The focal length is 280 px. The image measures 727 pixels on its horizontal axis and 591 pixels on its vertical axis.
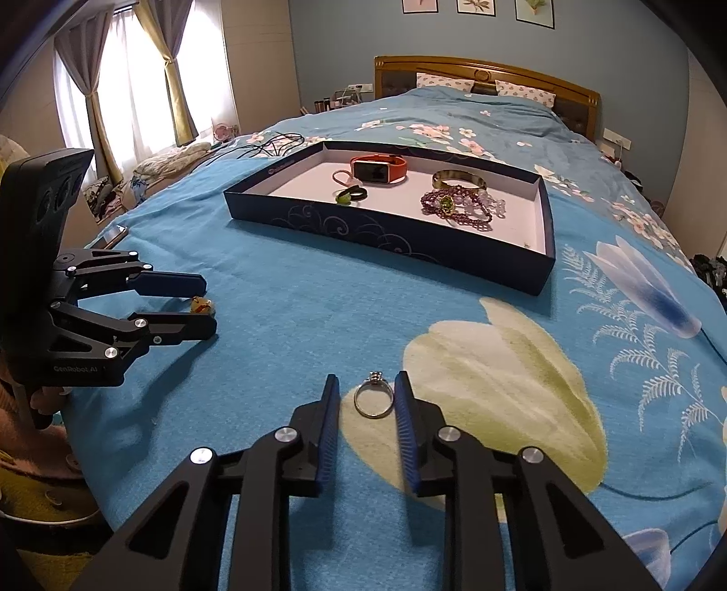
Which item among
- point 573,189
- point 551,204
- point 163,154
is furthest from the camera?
point 163,154

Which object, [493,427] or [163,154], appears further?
[163,154]

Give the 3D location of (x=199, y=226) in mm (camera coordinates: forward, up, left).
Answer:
(261, 99, 185)

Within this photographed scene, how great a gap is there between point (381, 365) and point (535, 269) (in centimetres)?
11.2

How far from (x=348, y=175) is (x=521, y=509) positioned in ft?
1.143

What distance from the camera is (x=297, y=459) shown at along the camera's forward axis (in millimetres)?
69

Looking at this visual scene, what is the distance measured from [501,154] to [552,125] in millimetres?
1055

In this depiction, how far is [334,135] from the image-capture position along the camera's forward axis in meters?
0.854

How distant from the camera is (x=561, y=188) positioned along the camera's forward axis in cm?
51.8

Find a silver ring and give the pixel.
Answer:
[373, 400]

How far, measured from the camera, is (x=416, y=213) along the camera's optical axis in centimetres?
23.6

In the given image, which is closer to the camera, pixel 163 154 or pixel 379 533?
pixel 379 533

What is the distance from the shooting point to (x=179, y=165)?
1.556m

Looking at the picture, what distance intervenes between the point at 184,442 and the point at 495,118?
5.745 feet

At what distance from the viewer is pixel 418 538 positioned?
0.081m

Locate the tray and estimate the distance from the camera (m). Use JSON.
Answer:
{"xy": [390, 237], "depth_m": 0.190}

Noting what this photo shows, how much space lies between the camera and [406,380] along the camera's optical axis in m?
0.114

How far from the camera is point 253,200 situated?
0.745 ft

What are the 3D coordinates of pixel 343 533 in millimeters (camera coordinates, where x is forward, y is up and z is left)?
(84, -86, 9)
